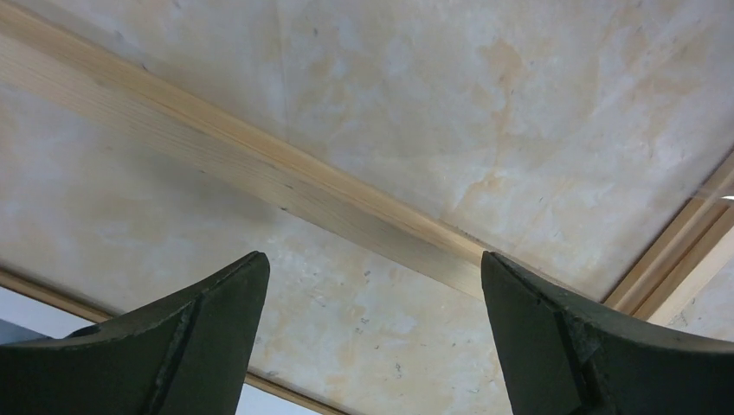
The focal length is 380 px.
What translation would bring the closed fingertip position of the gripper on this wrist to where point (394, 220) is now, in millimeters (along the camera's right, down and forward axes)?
(10, -14, 22)

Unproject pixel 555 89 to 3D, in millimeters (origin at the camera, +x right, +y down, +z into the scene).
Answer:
(79, -52, 162)

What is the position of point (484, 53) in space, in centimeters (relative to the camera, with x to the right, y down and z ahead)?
(4.6, -6.3, 15.3)

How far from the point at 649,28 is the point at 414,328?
0.578ft

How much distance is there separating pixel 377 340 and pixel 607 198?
13.8cm

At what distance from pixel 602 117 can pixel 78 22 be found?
0.215 metres

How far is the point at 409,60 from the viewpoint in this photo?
150mm

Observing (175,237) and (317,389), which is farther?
(317,389)

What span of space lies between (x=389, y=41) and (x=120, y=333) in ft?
0.426

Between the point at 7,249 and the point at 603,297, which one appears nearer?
the point at 7,249

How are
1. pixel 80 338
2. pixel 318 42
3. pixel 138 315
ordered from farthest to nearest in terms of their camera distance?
pixel 318 42, pixel 138 315, pixel 80 338

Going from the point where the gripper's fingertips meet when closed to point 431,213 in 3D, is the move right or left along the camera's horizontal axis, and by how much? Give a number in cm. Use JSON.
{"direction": "right", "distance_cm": 2.7}

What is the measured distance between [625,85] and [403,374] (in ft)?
0.601

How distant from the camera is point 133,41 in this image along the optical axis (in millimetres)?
135

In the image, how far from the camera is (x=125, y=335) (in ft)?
0.217

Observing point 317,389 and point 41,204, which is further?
point 317,389

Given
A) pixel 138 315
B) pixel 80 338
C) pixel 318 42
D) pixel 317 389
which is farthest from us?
pixel 317 389

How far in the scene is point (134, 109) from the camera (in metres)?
0.142

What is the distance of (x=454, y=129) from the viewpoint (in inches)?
6.41

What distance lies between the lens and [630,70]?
16.3 cm

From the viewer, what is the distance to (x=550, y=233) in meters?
0.189

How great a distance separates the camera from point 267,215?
0.546 ft

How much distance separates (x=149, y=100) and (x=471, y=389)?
22.3 cm

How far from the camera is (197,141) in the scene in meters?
0.149

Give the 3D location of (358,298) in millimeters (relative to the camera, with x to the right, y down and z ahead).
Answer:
(-7, 46, 189)

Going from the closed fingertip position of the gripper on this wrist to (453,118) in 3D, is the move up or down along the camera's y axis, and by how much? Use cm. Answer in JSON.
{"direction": "up", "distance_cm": 5.8}

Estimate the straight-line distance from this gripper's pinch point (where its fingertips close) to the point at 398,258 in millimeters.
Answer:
30
